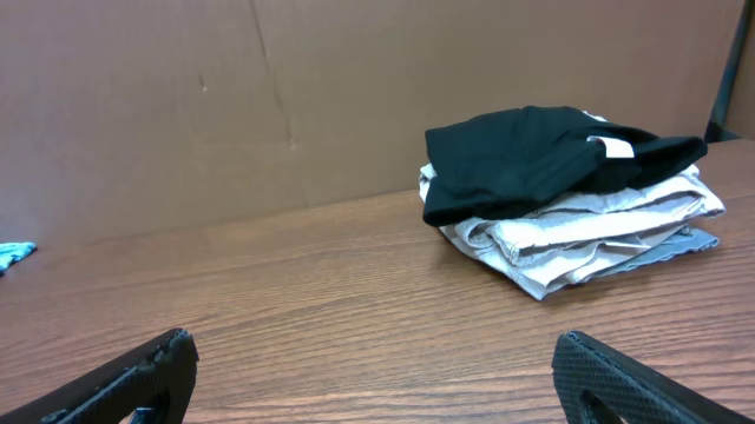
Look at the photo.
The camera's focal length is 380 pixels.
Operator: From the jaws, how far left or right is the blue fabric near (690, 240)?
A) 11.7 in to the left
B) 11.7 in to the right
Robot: B)
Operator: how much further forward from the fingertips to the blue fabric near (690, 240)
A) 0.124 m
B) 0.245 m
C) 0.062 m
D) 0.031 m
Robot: B)
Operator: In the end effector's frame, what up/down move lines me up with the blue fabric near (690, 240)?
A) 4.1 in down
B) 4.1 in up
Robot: A)
